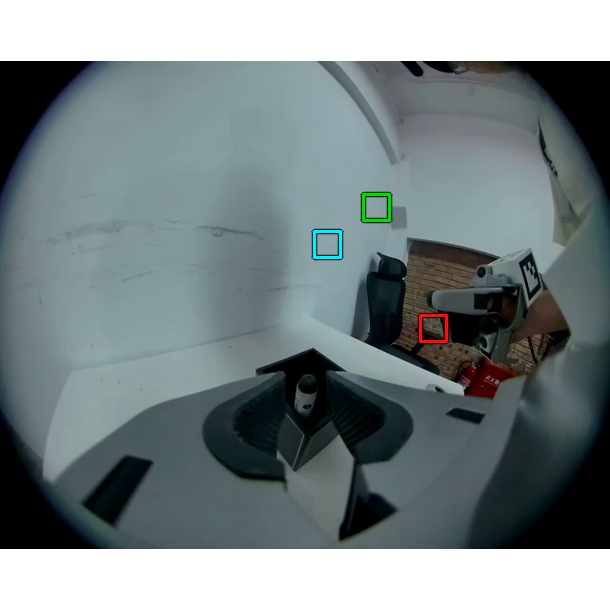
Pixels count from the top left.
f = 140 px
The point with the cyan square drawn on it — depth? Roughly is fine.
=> 0.57 m
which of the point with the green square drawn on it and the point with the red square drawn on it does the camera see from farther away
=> the point with the red square drawn on it
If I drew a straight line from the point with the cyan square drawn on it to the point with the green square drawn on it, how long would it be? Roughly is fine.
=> 0.66 m
